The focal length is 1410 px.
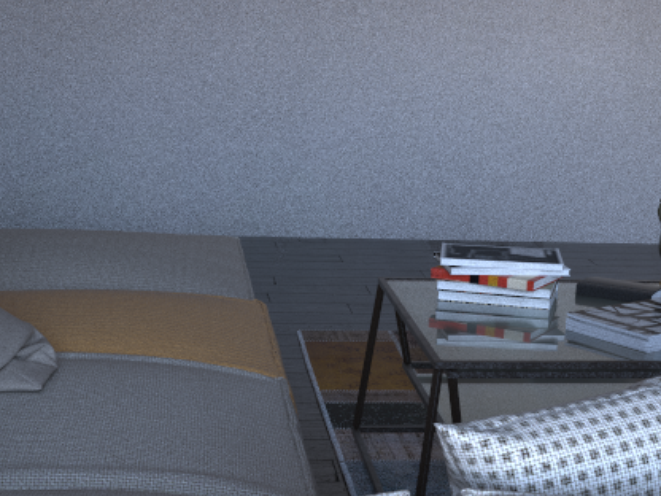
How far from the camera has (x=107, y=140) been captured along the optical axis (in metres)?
6.00

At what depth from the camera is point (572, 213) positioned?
20.5ft

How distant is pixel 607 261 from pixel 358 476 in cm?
299

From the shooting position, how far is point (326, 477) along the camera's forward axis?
10.2ft

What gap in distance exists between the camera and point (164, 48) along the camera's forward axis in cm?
595

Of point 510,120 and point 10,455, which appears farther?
point 510,120

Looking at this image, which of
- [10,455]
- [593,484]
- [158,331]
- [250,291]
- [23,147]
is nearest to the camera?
[593,484]

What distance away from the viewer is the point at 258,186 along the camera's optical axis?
6092 mm

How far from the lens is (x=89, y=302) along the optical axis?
9.44 feet

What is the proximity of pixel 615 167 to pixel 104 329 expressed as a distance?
3.98m

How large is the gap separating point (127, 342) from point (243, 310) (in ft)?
1.59

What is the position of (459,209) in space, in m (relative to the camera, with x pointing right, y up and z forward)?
(0.57, 0.17, 6.20)

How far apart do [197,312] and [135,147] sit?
3.18 metres

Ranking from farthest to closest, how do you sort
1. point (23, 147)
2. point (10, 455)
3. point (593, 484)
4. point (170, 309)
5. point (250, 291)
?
point (23, 147)
point (250, 291)
point (170, 309)
point (10, 455)
point (593, 484)

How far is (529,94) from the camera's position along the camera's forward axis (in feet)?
20.1

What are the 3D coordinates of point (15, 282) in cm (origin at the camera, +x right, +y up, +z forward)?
(-71, -8, 328)

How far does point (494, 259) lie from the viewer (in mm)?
3024

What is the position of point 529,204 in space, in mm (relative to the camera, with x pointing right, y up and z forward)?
(886, 194, 6227)

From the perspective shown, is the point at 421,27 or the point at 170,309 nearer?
the point at 170,309

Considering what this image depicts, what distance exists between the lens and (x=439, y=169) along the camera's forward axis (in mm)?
6160

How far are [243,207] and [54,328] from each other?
11.3ft

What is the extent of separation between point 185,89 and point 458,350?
3571 mm

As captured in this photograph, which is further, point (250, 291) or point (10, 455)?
point (250, 291)
